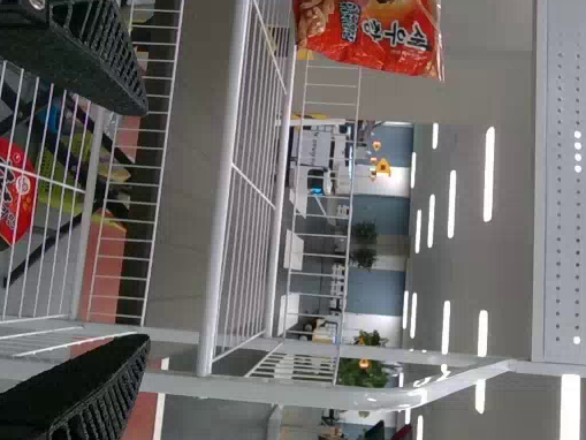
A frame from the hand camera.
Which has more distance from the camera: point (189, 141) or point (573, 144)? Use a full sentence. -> Measured from the camera, the farther of point (573, 144) and point (189, 141) is point (189, 141).
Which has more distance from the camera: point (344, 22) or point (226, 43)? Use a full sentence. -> Measured from the camera, the farther of point (226, 43) and point (344, 22) is point (226, 43).
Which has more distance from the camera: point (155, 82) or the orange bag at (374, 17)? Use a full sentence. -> Measured from the camera, the farther of the orange bag at (374, 17) and point (155, 82) is point (155, 82).
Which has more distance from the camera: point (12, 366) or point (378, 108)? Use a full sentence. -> Measured from the camera, the farther of point (378, 108) and point (12, 366) is point (378, 108).
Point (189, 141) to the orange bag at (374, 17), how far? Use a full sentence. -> The 3D distance between point (189, 141) and the orange bag at (374, 17) comes to 14.2 inches.
